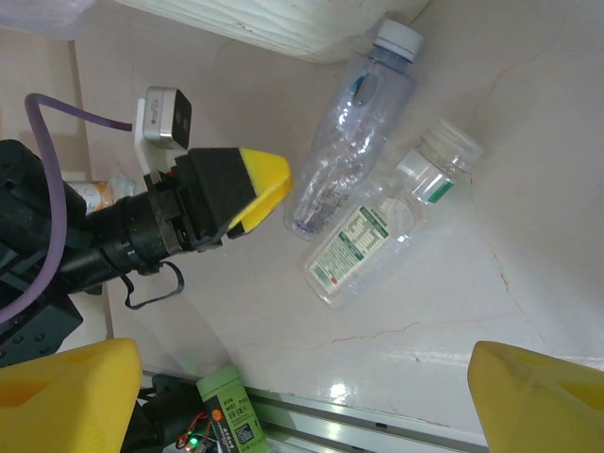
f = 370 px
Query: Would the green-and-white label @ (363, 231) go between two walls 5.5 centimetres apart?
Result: Yep.
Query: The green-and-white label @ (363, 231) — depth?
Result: That's 27.3 centimetres.
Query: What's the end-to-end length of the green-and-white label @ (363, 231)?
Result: close to 7.2 centimetres
